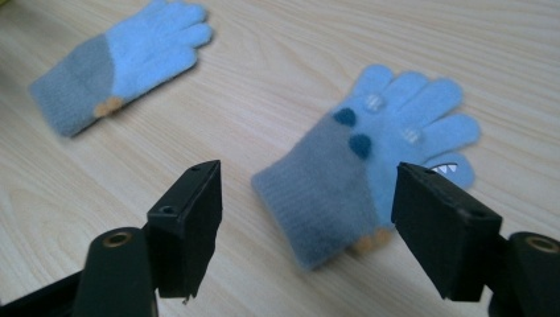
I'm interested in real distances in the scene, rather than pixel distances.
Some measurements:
The distance of the spot at pixel (86, 45) from the spot at pixel (73, 21) is about 6.8cm.
Of the two, the spot at pixel (73, 21) and the spot at pixel (95, 181), the one nearest the camera is the spot at pixel (95, 181).
The spot at pixel (460, 299) sits 7.0cm from the camera.
Comparing how far the spot at pixel (28, 252) and the spot at pixel (16, 42) are from the camera, the farther is the spot at pixel (16, 42).
